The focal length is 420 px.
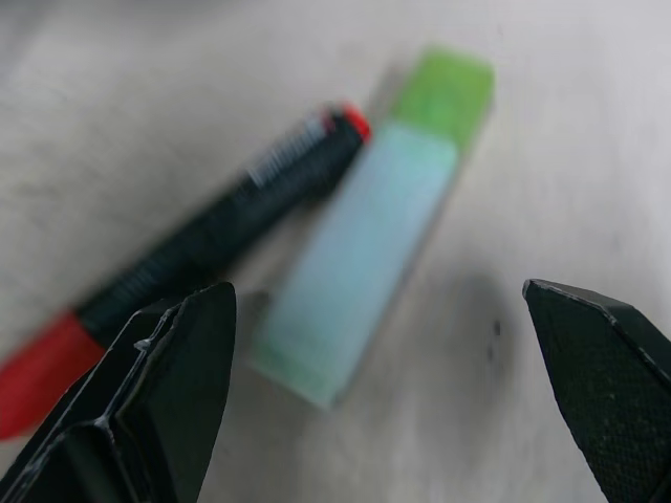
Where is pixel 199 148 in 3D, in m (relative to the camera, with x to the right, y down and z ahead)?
(-0.041, -0.033, 0.129)

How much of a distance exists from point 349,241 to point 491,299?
0.041 m

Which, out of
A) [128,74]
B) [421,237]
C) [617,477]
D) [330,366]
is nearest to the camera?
[617,477]

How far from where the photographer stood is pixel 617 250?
0.115 metres

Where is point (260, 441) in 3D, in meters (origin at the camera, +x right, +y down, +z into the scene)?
(-0.016, 0.043, 0.093)

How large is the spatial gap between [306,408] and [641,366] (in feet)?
0.218

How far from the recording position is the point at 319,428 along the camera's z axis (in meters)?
0.096

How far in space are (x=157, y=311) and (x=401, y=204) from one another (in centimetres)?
6.4

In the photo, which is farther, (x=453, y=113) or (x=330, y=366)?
(x=453, y=113)

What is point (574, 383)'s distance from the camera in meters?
0.079

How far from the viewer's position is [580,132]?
0.132 metres

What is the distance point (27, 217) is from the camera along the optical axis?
0.121 metres

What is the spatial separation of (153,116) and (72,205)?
38mm

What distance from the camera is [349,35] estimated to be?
151 mm

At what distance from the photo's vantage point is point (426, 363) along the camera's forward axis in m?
0.103

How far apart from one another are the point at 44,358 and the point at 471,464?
3.92 inches

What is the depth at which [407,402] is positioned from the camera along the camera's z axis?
0.324 feet

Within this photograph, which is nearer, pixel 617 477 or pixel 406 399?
pixel 617 477

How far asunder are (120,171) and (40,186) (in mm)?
24

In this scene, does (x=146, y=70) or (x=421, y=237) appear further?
(x=146, y=70)

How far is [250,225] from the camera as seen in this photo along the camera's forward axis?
0.362ft

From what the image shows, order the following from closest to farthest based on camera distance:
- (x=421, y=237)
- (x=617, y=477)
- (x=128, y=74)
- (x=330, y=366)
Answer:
(x=617, y=477)
(x=330, y=366)
(x=421, y=237)
(x=128, y=74)

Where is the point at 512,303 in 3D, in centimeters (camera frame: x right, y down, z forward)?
(4.8, 1.4, 10.9)
